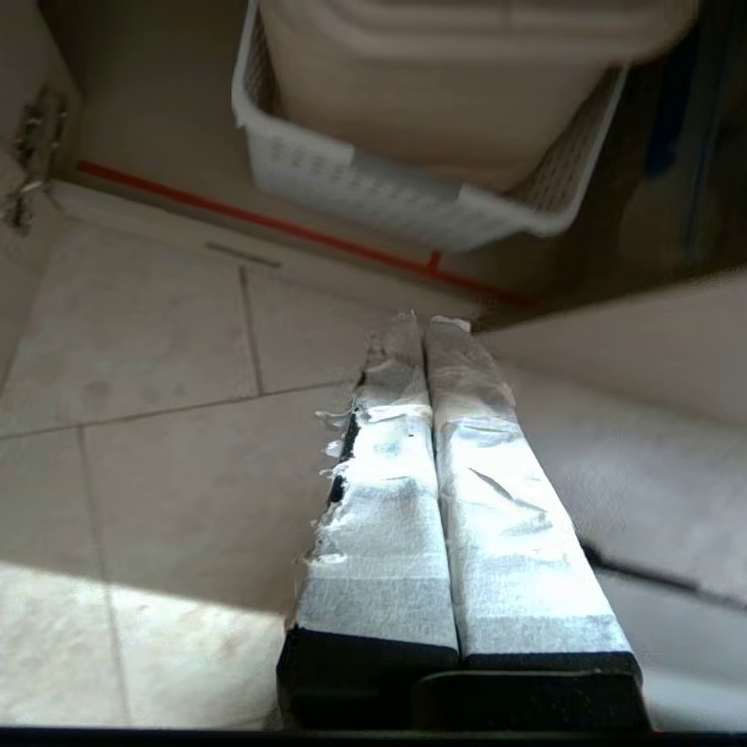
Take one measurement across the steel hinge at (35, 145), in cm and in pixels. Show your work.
Real span: about 10.7 cm
Edge pixels: (11, 227), (52, 91)
Span in pixels = sqrt((52 - 11)^2 + (227 - 91)^2) = 142 px
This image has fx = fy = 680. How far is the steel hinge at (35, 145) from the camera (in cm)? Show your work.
Distance = focal length * real span / span in pixels = 680 * 10.7 / 142 = 51.2 cm
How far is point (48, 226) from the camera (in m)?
0.58
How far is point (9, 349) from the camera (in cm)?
59.5
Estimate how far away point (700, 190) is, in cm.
47.8
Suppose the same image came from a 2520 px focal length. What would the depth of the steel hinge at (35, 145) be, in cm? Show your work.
Distance = focal length * real span / span in pixels = 2520 * 10.7 / 142 = 189.9 cm
